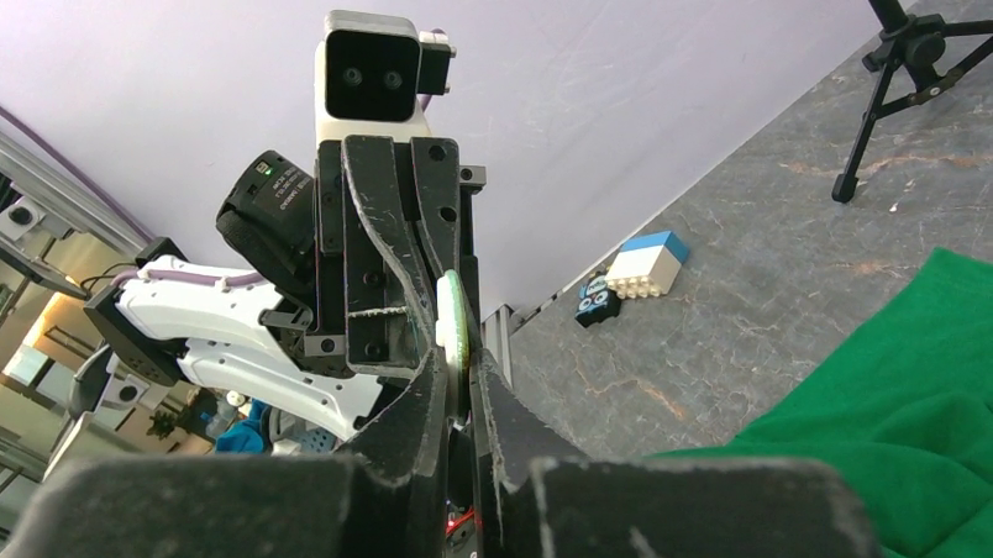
Prompt: how far is the green garment at [929, 408] away from the gripper tips
Answer in millimetres. Reply in plain English.
Response: The gap between the jaw tips and the green garment at [929, 408] is about 252 mm.

